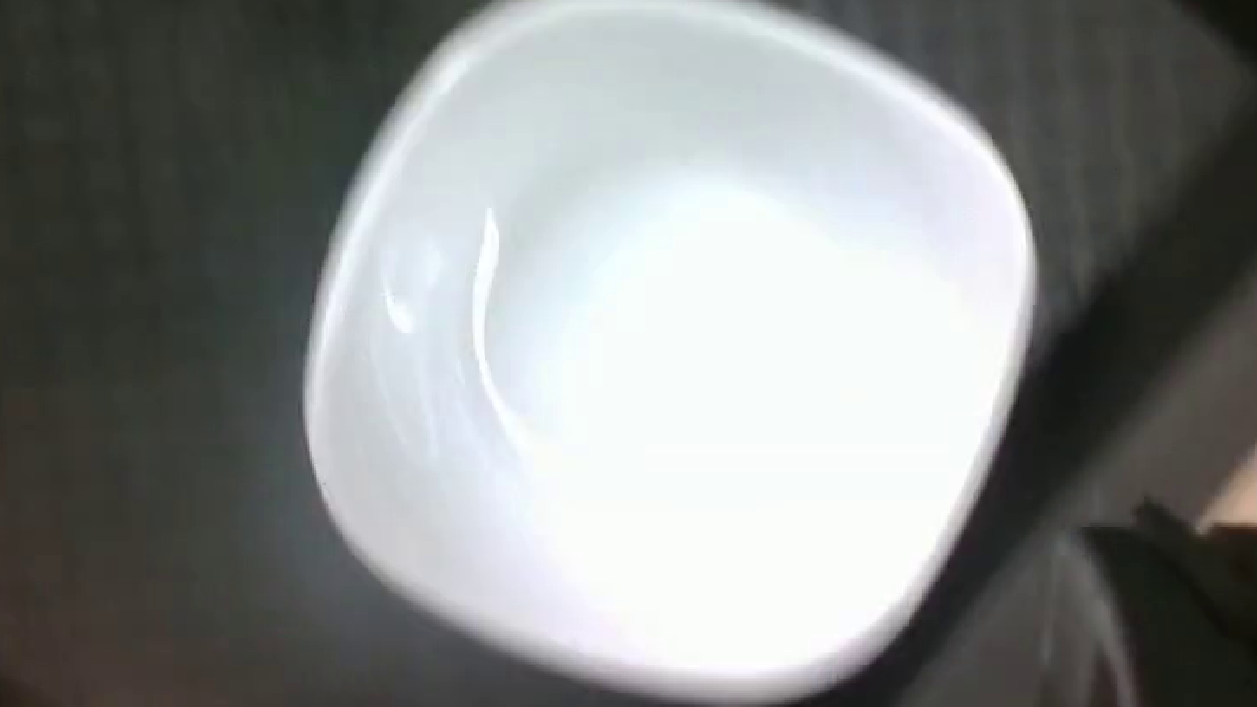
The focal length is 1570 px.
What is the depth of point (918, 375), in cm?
30.6
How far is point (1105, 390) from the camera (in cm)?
30.7
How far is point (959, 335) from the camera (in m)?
0.30
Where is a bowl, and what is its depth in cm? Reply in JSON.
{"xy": [666, 340], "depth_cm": 30.8}
